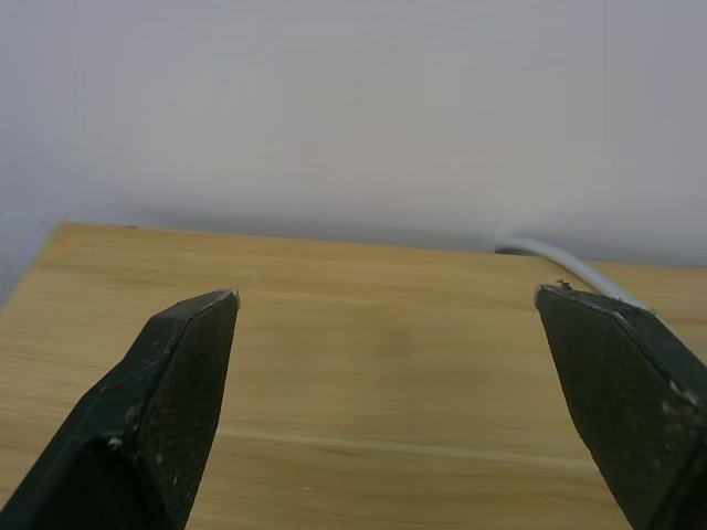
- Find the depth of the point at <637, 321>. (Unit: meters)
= 0.071
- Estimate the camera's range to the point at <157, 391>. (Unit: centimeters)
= 6.1
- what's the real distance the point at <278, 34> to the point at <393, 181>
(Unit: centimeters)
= 9.1
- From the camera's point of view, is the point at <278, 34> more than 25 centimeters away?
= no
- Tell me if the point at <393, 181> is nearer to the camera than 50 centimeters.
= yes
